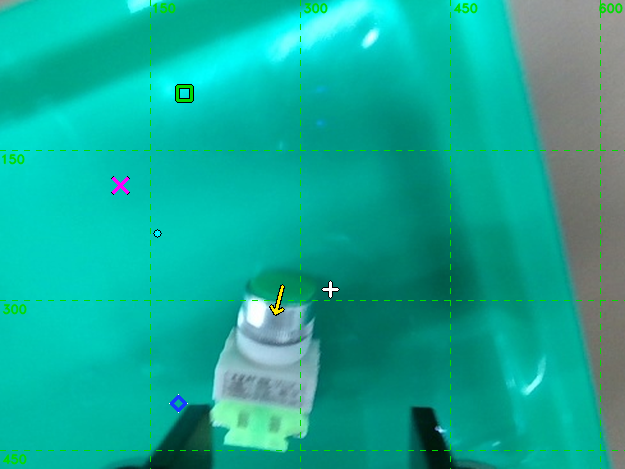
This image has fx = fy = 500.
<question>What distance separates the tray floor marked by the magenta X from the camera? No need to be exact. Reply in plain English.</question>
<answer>I'd say 0.18 meters.</answer>
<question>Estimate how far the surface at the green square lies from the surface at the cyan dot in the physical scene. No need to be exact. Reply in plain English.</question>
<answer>About 0.05 meters, straight-line.</answer>
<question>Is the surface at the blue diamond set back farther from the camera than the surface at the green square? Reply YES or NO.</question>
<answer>YES</answer>
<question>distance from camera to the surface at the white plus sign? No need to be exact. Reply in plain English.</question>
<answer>Estimated at 0.19 meters.</answer>
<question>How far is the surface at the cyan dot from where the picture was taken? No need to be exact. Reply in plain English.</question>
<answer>Roughly 0.19 meters from the viewpoint.</answer>
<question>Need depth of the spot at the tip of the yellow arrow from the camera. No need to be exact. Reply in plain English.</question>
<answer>Roughly 0.17 meters from the viewpoint.</answer>
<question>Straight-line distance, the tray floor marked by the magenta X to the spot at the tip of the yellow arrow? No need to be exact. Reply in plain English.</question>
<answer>The distance is about 0.07 meters.</answer>
